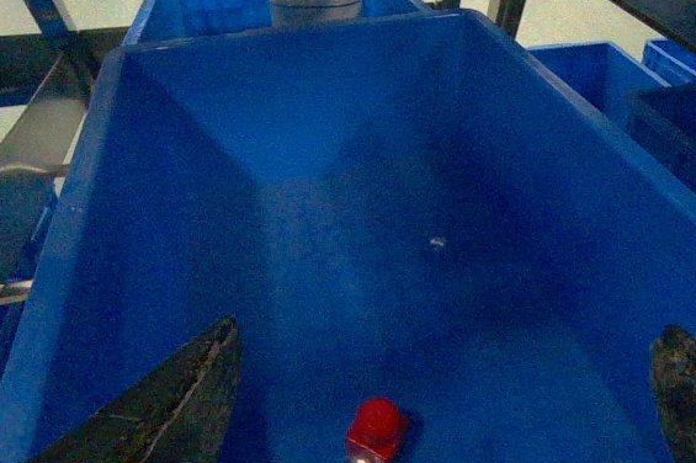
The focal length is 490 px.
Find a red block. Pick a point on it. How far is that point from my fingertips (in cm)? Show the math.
Where the fingertips would meet: at (447, 333), depth ≈ 10.1 cm
Red block: at (376, 438), depth ≈ 29.9 cm
Forward = object depth − fingertip depth = 29.9 − 10.1 = 19.8 cm
Right of the fingertips ≈ -2.6 cm
Down from the fingertips ≈ 11.0 cm
Total distance = √(forward² + right² + down²) = √(19.8² + (-2.6)² + 11.0²) = 22.8 cm
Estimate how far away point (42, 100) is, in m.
0.671
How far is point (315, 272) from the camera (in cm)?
46.4
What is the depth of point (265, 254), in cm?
48.0
